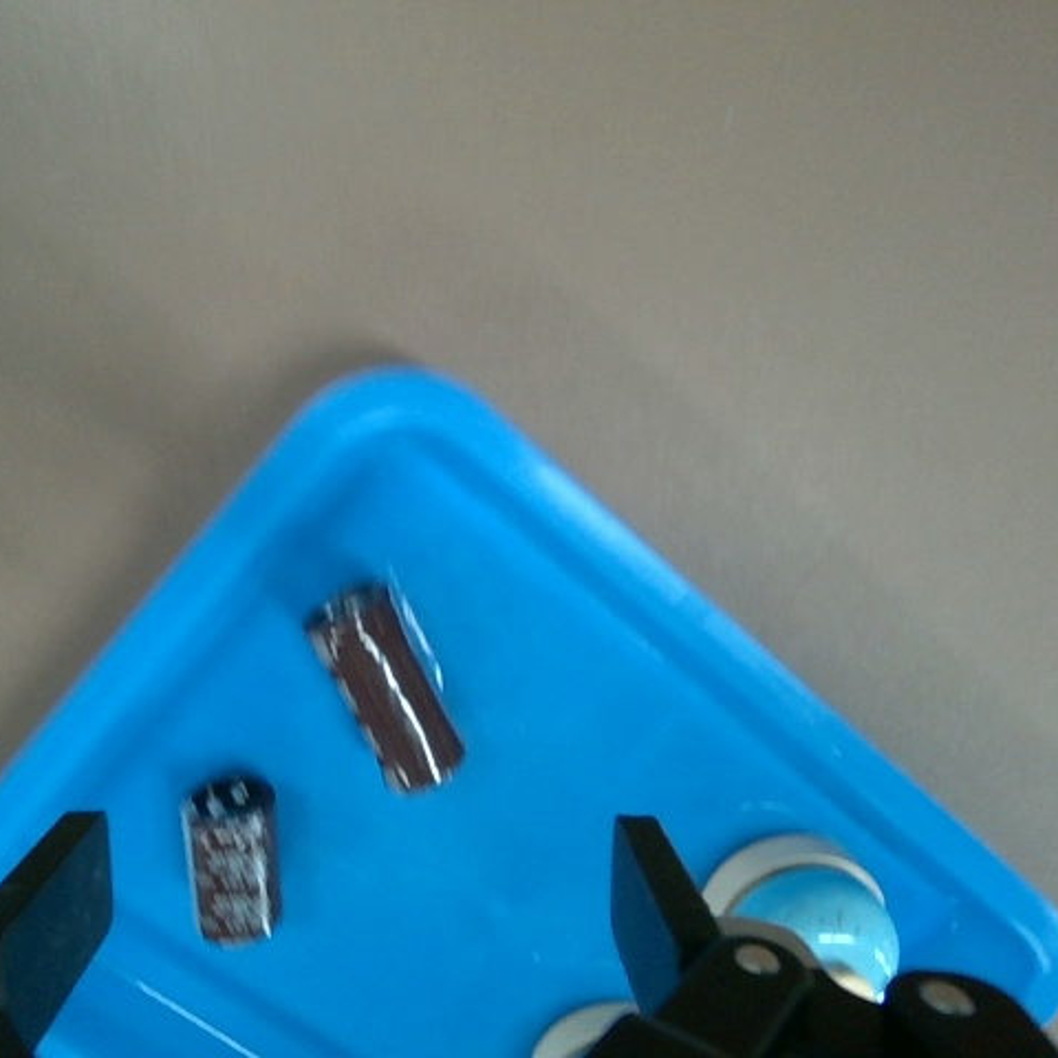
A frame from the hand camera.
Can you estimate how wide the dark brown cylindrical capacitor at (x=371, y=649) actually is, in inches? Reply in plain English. The estimated width of the dark brown cylindrical capacitor at (x=371, y=649) is 1.0 in.
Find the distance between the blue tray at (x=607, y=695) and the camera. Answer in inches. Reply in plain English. In camera coordinates, the blue tray at (x=607, y=695) has a depth of 11.4 in.
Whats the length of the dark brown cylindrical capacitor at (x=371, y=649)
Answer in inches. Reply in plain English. Measured along its longest side, the dark brown cylindrical capacitor at (x=371, y=649) is about 2.6 in.
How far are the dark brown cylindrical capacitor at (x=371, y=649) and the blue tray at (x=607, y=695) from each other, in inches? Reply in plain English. The real-world distance between the dark brown cylindrical capacitor at (x=371, y=649) and the blue tray at (x=607, y=695) is approximately 3.5 in.
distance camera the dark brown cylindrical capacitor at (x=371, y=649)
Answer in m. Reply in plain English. Along the camera's viewing axis, the dark brown cylindrical capacitor at (x=371, y=649) is 0.251 m out.
